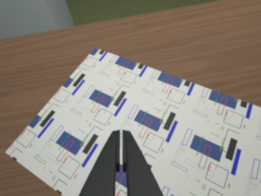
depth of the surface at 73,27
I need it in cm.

31.5

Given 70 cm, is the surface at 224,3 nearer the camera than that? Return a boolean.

true

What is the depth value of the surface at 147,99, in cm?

22.3

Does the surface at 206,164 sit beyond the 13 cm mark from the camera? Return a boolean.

true

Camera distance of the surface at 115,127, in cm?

20.2

